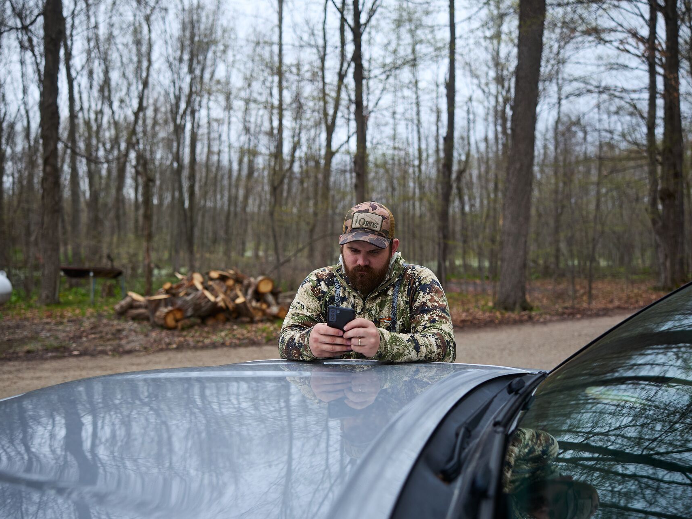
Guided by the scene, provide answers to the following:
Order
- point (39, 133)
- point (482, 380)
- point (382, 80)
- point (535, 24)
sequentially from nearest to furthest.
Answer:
point (482, 380)
point (535, 24)
point (382, 80)
point (39, 133)

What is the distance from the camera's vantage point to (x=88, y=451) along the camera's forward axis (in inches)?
39.8

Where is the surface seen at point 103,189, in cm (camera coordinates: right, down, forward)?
(-1406, -403, 2663)

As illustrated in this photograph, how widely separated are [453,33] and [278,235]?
15631mm

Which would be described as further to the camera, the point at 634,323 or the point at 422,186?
the point at 422,186

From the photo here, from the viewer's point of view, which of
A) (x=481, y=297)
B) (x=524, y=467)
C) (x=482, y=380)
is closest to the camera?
(x=524, y=467)

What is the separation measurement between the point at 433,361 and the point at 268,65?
1360 cm

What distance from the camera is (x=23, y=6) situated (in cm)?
1522

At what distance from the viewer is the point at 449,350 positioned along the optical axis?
2172 mm

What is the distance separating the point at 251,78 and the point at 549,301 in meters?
13.8

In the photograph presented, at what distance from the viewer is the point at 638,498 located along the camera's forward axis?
0.83m

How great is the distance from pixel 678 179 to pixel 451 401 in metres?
17.9

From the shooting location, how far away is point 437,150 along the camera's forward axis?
20.8 metres

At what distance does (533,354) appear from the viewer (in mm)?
7269

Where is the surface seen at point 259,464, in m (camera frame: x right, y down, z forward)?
(-0.17, 0.41, 0.91)

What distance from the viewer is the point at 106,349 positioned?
7591mm

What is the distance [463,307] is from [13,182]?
20080 millimetres

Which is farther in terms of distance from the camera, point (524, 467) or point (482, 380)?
point (482, 380)

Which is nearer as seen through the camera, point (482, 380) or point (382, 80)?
point (482, 380)

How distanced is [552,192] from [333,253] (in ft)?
32.0

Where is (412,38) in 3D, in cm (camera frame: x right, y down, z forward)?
(187, -623, 1300)

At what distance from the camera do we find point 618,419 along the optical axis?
1.07 meters

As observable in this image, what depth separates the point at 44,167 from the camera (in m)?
12.6
